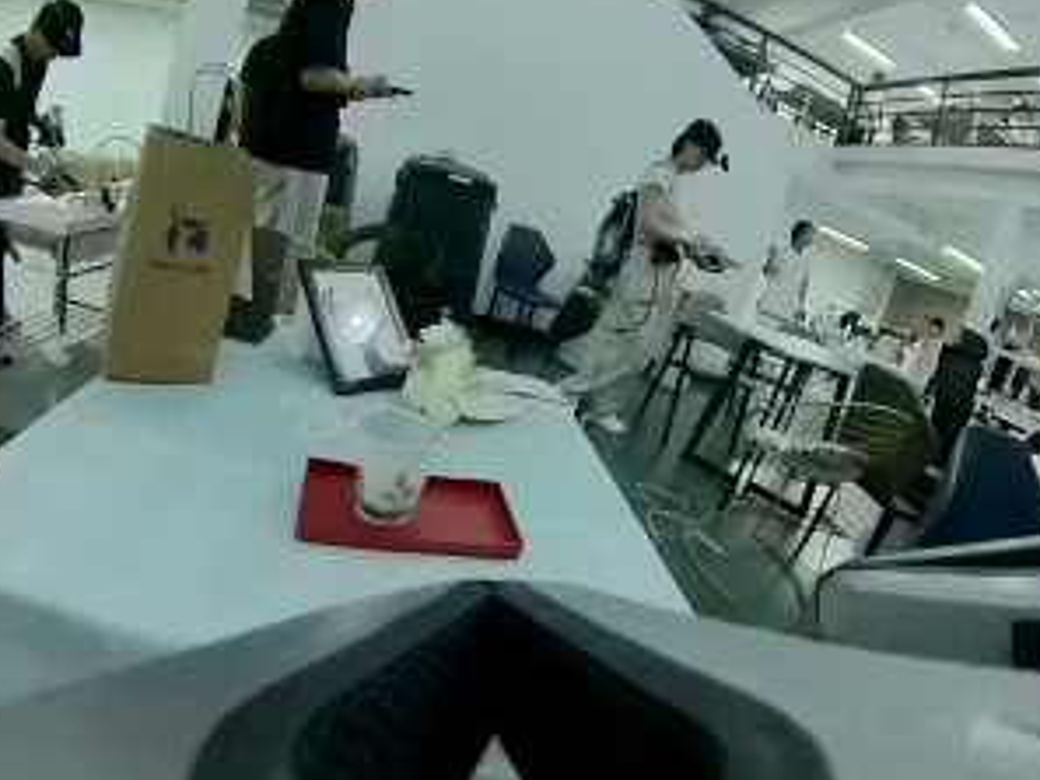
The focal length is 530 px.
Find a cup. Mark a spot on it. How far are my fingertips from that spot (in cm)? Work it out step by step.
Where the fingertips would meet: pixel (518, 564), depth ≈ 11.0 cm
Cup: pixel (390, 466), depth ≈ 41.0 cm
Forward = object depth - fingertip depth = 41.0 - 11.0 = 30.0 cm
Right of the fingertips ≈ -8.1 cm
Down from the fingertips ≈ 6.3 cm
Distance = sqrt(forward^2 + right^2 + down^2) = sqrt(30.0^2 + (-8.1)^2 + 6.3^2) = 31.7 cm
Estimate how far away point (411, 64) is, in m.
3.10
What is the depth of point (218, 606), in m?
0.30
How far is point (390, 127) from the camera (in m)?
3.17
